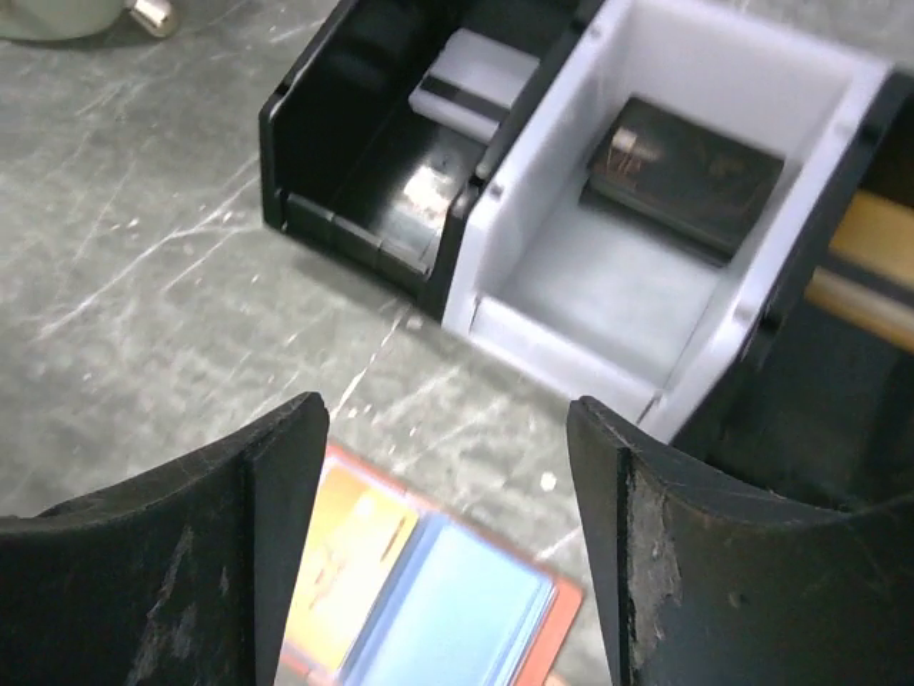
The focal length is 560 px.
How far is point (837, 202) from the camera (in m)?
0.22
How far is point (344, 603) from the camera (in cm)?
27.8
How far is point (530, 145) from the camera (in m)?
0.24
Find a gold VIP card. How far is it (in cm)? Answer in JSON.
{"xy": [360, 529], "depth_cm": 28.5}
